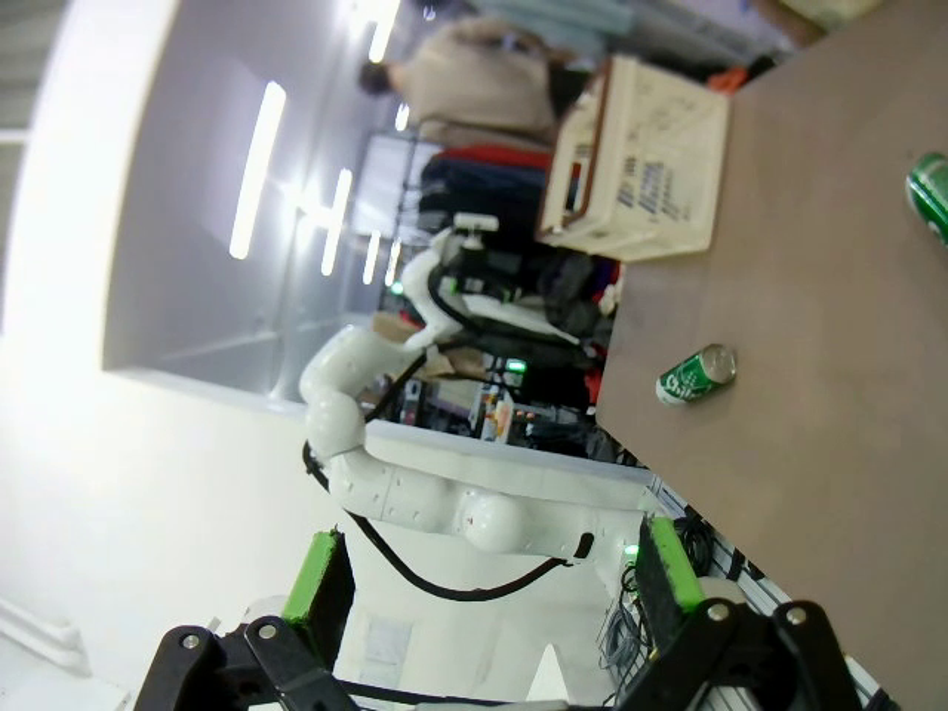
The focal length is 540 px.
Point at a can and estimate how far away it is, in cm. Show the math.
Position in the image: (708, 369)
Edges: (686, 360), (707, 393)
Size in pixels = √((707 − 686)² + (393 − 360)²) = 39 px
True size ≈ 4.7 cm
Depth = focal length × true size / size in pixels = 540 × 4.7 / 39 = 65.1 cm
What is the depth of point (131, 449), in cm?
157.7
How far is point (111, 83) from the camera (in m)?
1.43
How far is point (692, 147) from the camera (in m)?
0.69
